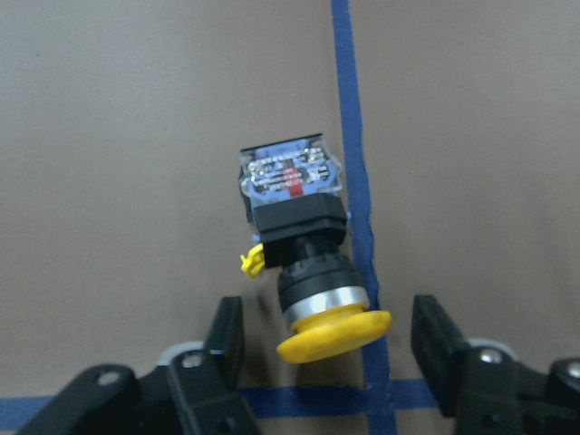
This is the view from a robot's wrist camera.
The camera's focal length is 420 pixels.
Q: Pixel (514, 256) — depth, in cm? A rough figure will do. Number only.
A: 18
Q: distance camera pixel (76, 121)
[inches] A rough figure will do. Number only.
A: 8
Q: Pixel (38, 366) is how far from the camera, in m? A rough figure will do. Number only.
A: 0.15
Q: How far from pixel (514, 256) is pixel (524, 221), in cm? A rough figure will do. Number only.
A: 2
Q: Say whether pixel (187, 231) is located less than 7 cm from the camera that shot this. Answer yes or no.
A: no
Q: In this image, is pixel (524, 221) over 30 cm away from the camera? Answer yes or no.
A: no
